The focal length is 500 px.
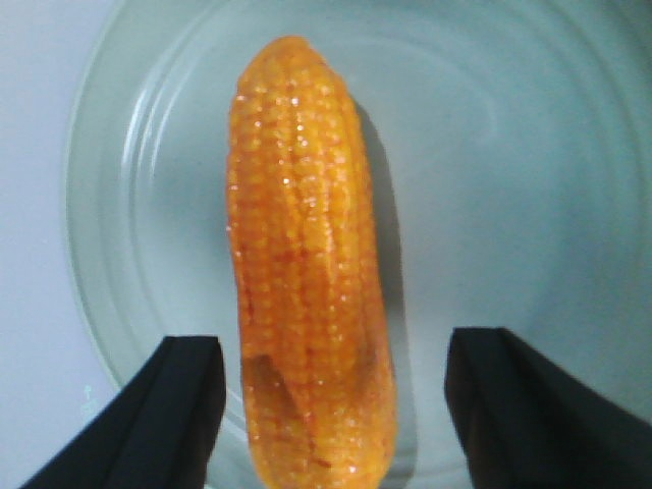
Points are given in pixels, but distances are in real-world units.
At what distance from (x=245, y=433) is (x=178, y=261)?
0.227ft

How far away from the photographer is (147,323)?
19.5 centimetres

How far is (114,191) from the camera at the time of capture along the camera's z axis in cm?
19.1

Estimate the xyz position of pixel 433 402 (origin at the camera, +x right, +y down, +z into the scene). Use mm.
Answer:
(36, 55, 163)

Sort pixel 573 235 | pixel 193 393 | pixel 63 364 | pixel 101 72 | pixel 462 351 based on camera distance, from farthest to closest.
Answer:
pixel 63 364 → pixel 101 72 → pixel 573 235 → pixel 462 351 → pixel 193 393

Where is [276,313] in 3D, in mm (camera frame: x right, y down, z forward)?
(-13, 22, 139)

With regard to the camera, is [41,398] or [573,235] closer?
[573,235]

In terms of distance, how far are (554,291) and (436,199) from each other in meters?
0.043

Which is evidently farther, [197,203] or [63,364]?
[63,364]

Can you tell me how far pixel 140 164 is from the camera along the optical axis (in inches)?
7.47

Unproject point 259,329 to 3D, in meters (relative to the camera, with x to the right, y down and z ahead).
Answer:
(-0.018, 0.027, 0.142)

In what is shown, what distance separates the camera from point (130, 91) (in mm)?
180

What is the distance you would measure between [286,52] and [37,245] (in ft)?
0.546

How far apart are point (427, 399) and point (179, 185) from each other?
11.6cm

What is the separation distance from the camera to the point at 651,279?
12.4 centimetres

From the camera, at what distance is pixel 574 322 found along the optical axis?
0.141 meters

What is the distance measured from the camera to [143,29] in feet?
0.556

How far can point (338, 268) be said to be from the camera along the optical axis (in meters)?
0.133

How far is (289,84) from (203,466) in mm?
94

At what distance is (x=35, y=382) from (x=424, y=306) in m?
0.196

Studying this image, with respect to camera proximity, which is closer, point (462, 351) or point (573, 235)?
point (462, 351)

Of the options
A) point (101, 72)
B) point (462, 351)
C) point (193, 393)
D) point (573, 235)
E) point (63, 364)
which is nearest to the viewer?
point (193, 393)

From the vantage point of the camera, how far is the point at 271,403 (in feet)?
0.464
